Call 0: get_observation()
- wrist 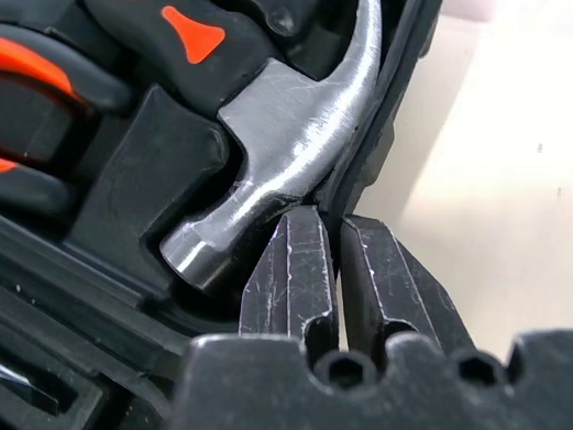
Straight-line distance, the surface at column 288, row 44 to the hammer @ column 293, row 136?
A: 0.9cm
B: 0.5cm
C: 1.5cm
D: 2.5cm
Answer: D
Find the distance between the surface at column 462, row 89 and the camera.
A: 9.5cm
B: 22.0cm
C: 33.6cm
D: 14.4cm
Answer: D
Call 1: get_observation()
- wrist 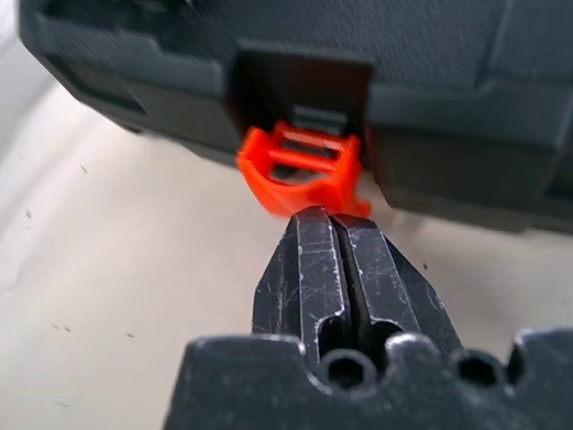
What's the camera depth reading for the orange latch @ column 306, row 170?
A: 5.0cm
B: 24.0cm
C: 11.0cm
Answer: C
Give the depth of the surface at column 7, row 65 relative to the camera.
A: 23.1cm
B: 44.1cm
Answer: A
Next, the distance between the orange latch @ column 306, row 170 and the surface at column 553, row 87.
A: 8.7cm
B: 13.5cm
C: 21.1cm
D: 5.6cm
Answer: D
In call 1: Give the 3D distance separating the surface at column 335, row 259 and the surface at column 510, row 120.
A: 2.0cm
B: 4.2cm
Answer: B
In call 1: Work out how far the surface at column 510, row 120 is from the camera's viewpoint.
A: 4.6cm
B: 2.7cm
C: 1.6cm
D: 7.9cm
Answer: D
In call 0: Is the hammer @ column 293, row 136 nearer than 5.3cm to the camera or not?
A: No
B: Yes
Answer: A
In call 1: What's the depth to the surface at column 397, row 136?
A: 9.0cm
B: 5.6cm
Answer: A
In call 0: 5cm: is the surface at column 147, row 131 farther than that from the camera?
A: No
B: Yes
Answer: B
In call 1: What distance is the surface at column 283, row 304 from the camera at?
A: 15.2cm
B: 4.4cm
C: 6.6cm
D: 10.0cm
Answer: C
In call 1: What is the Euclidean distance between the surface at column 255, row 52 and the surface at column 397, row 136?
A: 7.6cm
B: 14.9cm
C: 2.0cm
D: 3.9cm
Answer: D
